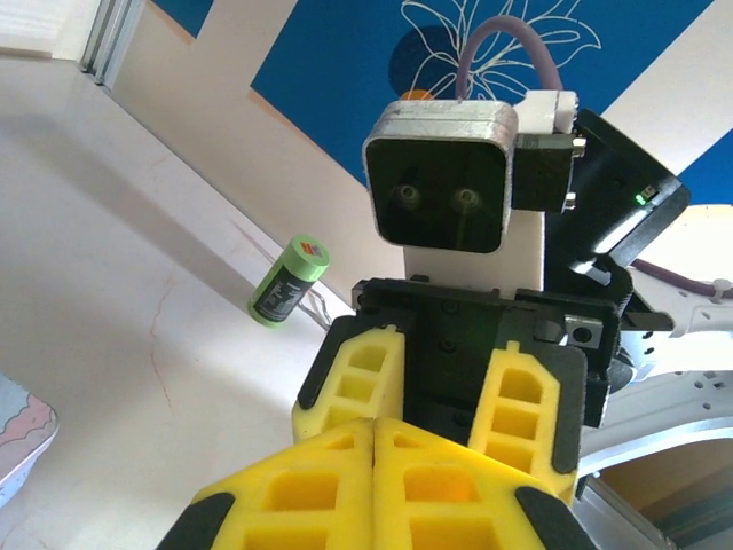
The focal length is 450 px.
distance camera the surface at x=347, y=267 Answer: 745 mm
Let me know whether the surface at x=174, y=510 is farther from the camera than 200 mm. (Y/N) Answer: Y
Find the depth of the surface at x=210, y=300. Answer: 501 mm
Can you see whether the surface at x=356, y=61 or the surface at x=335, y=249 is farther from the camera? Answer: the surface at x=335, y=249
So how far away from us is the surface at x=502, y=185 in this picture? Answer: 128 mm
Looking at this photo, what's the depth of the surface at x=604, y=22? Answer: 533 mm
